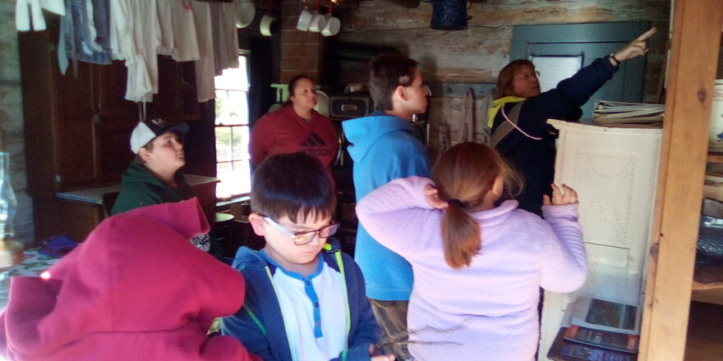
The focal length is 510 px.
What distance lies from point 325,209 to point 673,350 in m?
1.00

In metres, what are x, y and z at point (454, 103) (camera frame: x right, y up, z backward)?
(0.78, 0.65, -4.32)

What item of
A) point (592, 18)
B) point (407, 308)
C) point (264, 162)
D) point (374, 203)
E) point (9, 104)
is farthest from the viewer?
point (592, 18)

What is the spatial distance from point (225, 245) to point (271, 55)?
1.93m

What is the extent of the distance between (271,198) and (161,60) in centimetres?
305

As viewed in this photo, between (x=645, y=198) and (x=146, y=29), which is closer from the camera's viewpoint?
(x=645, y=198)

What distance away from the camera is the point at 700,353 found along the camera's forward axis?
5.10 ft

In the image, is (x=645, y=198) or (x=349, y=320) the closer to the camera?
(x=349, y=320)

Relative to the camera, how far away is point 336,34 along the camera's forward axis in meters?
4.69

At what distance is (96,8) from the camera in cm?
283

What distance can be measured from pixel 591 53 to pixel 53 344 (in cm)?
385

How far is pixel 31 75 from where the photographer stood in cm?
302

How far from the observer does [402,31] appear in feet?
14.7

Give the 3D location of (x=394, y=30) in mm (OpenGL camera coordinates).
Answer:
(293, 1318, -4523)

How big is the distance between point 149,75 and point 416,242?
93.9 inches

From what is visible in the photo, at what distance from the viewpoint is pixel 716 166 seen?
1.62 m

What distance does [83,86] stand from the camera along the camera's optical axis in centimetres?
320

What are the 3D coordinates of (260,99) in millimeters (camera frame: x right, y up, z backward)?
(-968, 772, -4910)

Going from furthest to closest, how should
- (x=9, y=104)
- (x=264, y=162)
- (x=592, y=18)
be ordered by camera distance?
(x=592, y=18), (x=9, y=104), (x=264, y=162)

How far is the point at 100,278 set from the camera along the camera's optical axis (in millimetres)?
720

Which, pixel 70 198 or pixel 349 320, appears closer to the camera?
pixel 349 320

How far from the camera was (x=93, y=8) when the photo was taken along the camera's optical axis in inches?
110

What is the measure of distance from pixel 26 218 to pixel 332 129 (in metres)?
2.03
